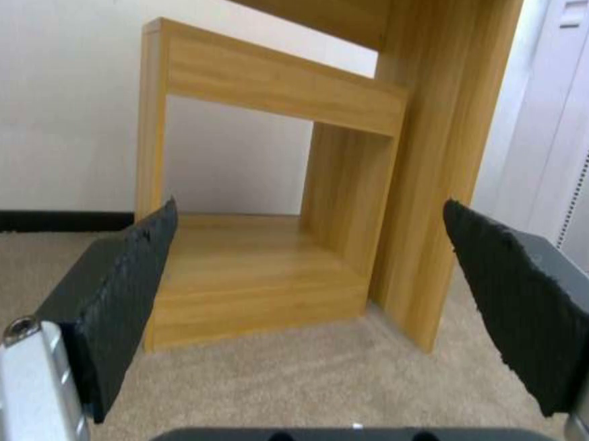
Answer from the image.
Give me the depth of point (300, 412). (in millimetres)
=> 616 millimetres
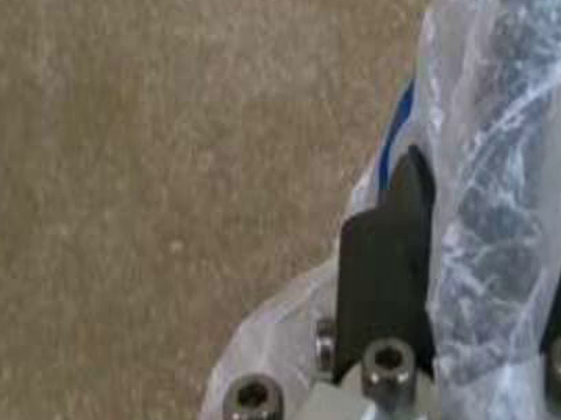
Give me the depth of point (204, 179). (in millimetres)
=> 399 millimetres
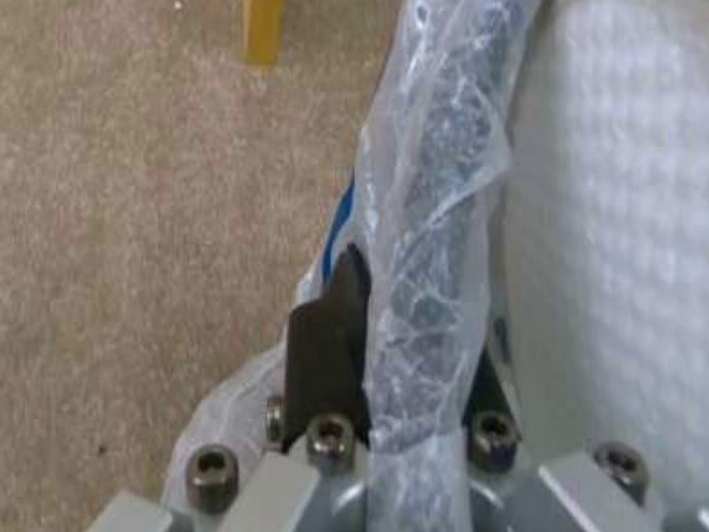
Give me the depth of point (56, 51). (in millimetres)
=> 444 millimetres
